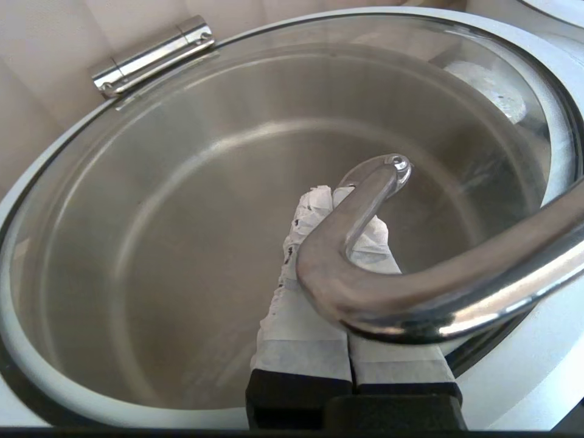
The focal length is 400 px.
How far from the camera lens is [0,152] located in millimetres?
360

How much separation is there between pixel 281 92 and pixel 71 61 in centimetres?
18.5

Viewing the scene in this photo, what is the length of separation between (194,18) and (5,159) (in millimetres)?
218

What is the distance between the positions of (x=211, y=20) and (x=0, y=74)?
0.626 ft

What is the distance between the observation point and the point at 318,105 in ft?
1.181

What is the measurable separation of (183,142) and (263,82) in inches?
3.60

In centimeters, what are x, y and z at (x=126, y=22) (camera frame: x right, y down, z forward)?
(-14.8, -17.5, 35.7)

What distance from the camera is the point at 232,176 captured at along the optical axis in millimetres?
378

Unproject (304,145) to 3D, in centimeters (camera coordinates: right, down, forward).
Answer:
(1.2, -6.9, 37.3)

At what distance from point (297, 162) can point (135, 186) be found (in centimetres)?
14.4

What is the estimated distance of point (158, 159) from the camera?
357 millimetres

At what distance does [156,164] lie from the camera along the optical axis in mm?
356

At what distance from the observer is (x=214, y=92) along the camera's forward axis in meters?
0.360

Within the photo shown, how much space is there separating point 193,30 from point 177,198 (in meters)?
0.157

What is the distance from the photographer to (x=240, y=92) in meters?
0.365

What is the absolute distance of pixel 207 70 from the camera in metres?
0.356

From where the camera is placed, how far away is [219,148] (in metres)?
0.381

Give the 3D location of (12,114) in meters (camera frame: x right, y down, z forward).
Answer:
(-0.242, -0.090, 0.347)
